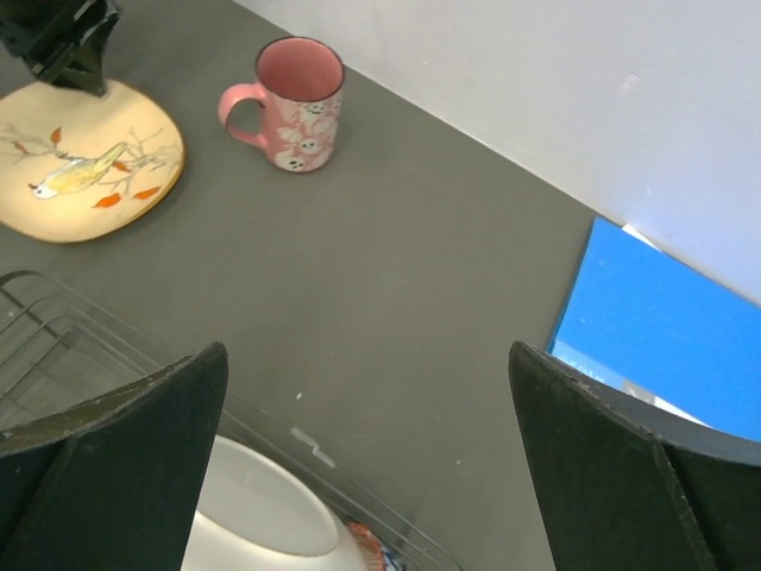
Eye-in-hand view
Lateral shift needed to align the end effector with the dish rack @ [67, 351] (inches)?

11.2 in left

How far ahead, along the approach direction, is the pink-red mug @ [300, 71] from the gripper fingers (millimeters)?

387 mm

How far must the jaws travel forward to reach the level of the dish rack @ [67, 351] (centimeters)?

15.0 cm

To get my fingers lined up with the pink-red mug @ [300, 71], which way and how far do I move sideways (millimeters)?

76 mm left

